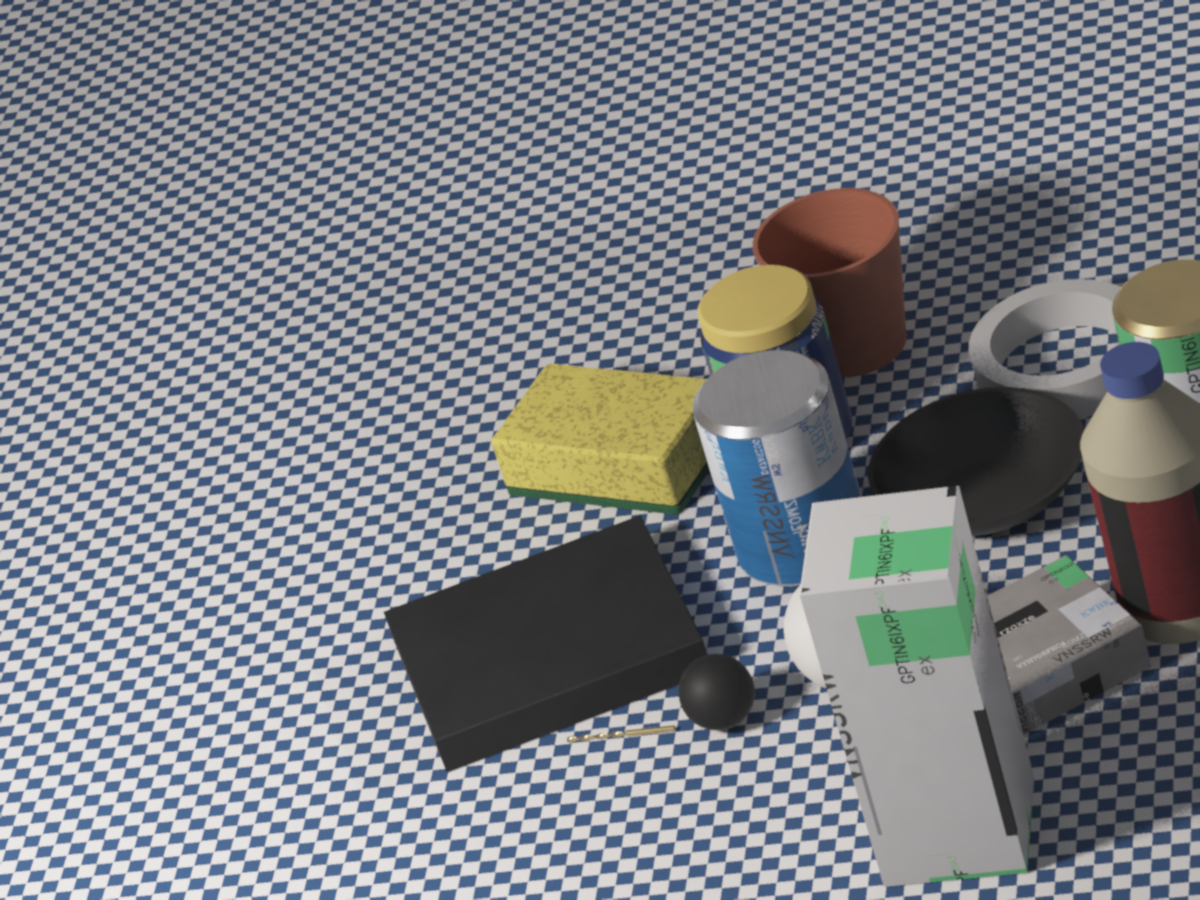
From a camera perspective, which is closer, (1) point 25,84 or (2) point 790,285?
(2) point 790,285

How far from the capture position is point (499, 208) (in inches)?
111.94

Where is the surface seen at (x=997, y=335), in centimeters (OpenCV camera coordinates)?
(22.3, -6.4, 257.8)

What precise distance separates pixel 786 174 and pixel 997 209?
5.90 inches

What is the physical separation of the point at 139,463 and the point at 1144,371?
2.294 feet

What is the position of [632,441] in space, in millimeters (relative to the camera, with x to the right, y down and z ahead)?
(18, -5, 2547)

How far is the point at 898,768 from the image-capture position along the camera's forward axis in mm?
2220

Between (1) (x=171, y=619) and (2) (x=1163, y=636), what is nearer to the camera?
(2) (x=1163, y=636)

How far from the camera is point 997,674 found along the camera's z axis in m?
2.24

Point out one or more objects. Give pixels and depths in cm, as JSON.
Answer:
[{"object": "can", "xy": [773, 456], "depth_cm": 241.7}, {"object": "cup", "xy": [845, 269], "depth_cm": 255.5}]

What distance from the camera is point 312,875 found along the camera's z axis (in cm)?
238.6

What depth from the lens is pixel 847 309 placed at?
2.58 m

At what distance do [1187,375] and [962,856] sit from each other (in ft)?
0.98

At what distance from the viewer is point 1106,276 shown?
2.63 metres

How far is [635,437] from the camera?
2.55m

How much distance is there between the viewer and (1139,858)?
2.24 meters

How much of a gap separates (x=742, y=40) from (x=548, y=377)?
40.0 centimetres

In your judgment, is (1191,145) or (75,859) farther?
(1191,145)
